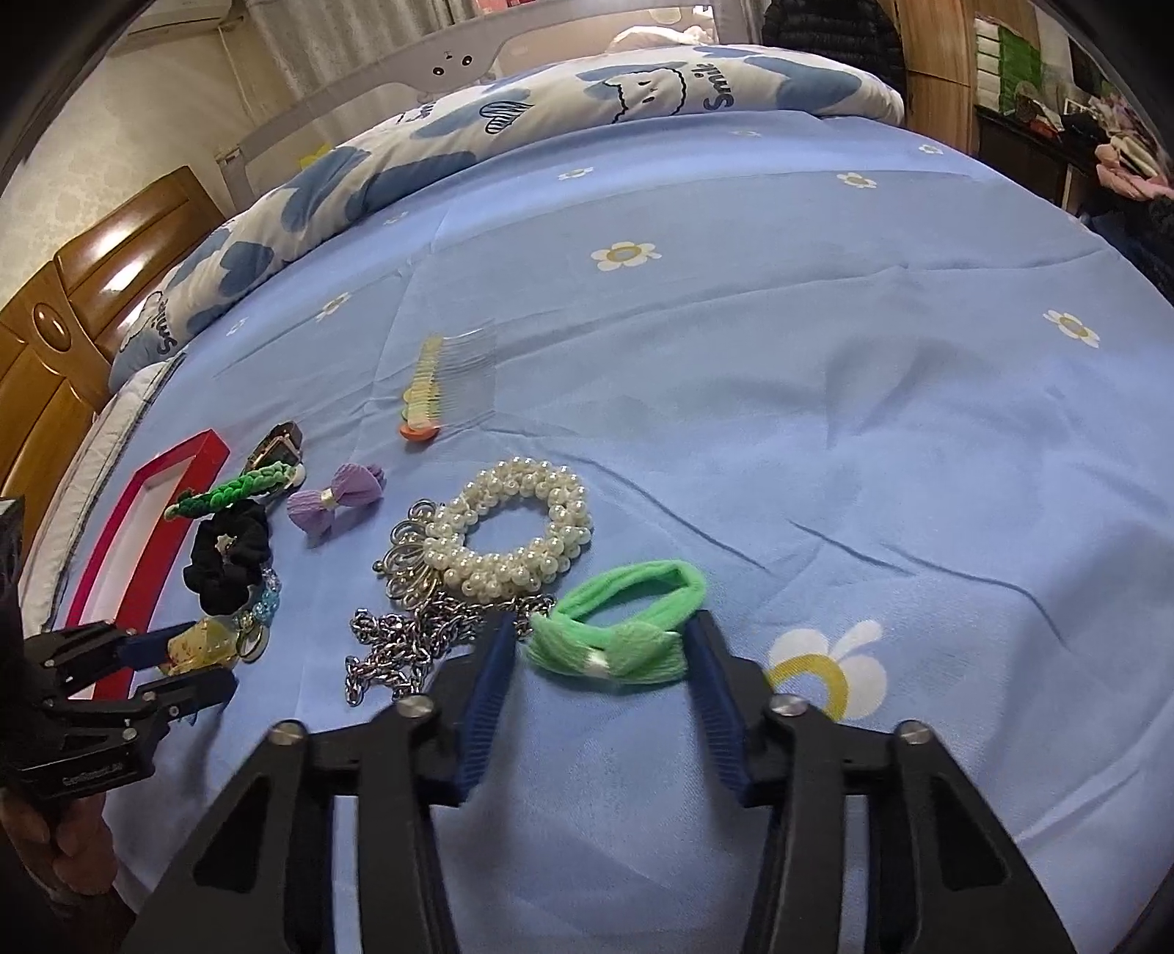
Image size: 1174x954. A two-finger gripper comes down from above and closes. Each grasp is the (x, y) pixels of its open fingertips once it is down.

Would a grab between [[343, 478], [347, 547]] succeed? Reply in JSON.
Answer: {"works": true}

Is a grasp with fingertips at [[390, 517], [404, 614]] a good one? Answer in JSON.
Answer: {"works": false, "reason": "misses"}

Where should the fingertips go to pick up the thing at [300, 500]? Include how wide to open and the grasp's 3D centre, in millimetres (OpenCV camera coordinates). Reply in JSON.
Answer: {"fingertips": [[293, 578], [396, 445]], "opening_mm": 83, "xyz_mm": [-120, 2, 192]}

